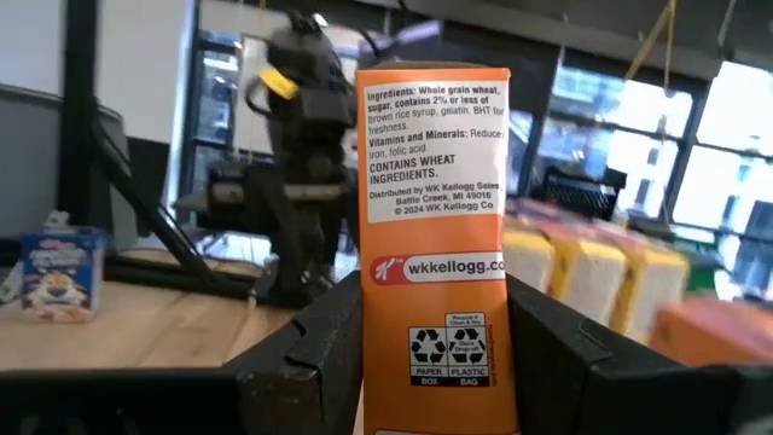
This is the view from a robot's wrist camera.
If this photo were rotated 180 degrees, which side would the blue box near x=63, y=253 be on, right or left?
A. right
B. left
A

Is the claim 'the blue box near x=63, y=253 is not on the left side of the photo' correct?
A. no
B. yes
A

